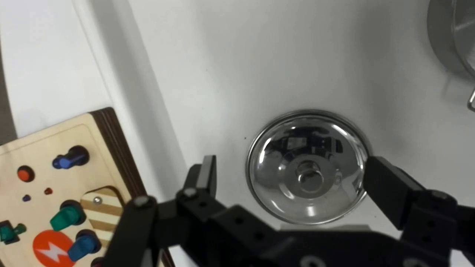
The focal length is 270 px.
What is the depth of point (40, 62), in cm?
22.8
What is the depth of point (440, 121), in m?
0.19
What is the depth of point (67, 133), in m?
0.21
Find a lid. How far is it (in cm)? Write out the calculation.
Pixel: (309, 151)
Endpoints: (301, 223), (312, 110)
Apparent size = sqrt((312 - 301)^2 + (223 - 110)^2) = 114 px
Physical size ≈ 9.2 cm
Distance = focal length * physical size / apparent size = 270 * 9.2 / 114 = 21.8 cm
